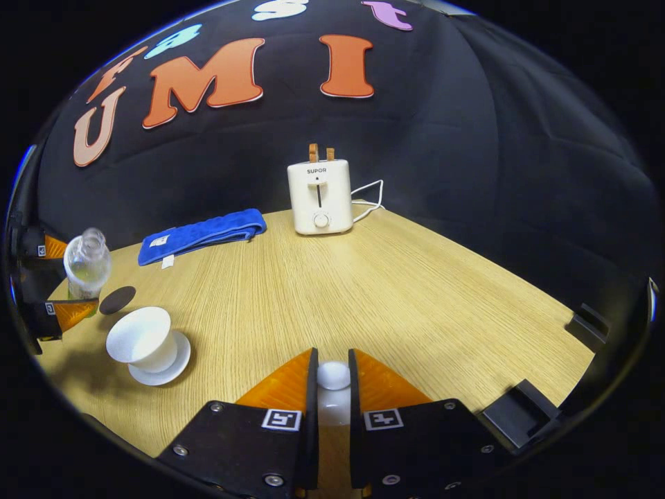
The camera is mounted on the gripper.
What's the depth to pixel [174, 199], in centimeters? Roughly 55.4 centimeters.
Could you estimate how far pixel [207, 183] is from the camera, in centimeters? It's roughly 57.4 centimeters from the lens.
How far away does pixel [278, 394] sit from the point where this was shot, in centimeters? I'd estimate 8.4 centimeters.
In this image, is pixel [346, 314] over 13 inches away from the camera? no
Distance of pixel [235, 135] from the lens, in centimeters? Looks like 53.2 centimeters.
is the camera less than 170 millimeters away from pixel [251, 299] no
